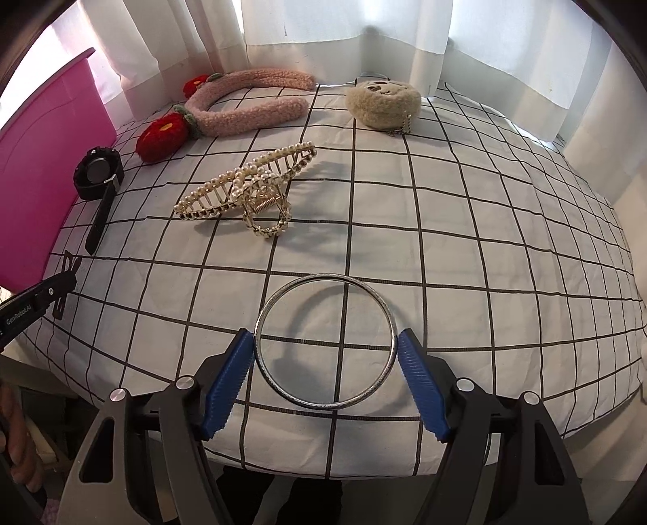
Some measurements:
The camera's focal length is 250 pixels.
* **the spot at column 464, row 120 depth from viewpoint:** 9 in
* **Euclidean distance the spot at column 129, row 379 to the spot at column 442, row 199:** 10 in
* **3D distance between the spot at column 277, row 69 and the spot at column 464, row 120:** 10 in
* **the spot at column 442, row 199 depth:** 6 in
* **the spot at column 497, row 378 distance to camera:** 4 in
